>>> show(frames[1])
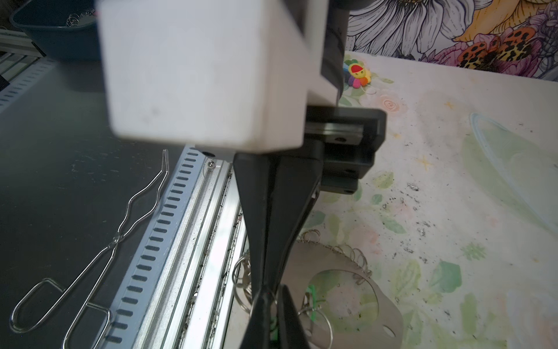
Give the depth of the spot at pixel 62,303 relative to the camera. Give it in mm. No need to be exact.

Estimated at 213 millimeters.

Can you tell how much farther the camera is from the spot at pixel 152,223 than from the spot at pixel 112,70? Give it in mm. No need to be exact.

Close to 225 millimeters.

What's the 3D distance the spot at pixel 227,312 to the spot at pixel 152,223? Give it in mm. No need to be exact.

Best guess: 145 millimeters.

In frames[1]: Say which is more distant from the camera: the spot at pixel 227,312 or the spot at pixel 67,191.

The farther one is the spot at pixel 67,191.

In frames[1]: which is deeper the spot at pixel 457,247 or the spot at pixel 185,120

The spot at pixel 457,247 is the more distant one.

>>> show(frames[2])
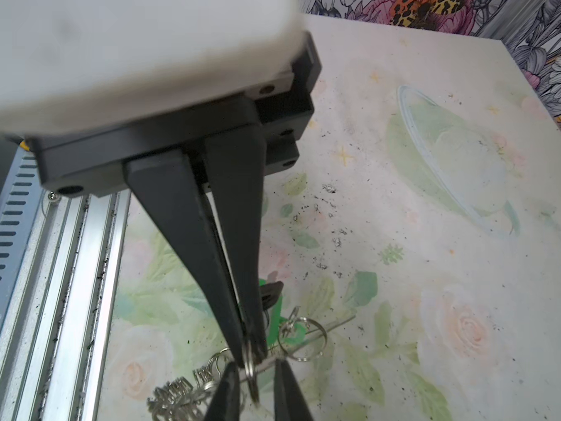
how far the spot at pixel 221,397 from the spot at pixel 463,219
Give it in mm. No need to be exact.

Estimated: 423 millimeters.

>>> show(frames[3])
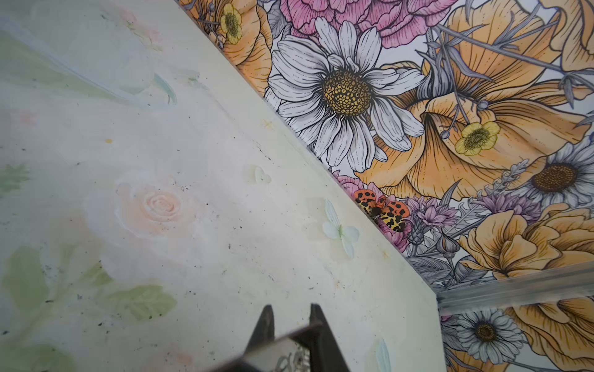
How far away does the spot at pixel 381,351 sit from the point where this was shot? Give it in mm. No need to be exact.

Looks like 330 millimeters.

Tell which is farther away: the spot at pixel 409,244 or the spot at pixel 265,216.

The spot at pixel 409,244 is the more distant one.

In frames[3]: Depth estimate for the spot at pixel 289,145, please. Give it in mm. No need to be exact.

448 millimeters.

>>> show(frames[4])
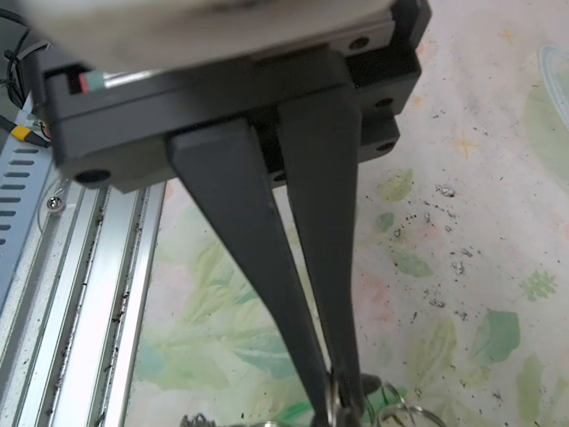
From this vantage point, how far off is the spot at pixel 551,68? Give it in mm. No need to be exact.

432 millimeters or so.

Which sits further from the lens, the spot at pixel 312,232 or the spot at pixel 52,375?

I'd go with the spot at pixel 52,375.

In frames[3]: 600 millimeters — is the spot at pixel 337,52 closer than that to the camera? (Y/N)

Y

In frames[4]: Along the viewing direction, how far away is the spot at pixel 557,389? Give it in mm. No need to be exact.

272 millimeters.

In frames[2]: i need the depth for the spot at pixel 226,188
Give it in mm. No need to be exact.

It's about 94 millimeters away.

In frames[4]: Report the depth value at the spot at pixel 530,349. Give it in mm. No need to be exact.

I'd estimate 285 millimeters.

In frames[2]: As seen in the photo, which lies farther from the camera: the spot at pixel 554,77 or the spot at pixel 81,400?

The spot at pixel 554,77, by depth.

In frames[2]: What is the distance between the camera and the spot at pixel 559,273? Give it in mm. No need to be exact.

About 397 millimeters from the camera.

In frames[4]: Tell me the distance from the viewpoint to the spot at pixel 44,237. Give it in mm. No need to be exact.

It's 325 millimeters away.

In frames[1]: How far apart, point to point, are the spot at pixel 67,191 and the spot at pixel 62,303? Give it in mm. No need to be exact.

It comes to 141 millimeters.

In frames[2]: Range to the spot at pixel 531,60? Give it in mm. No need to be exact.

About 631 millimeters.

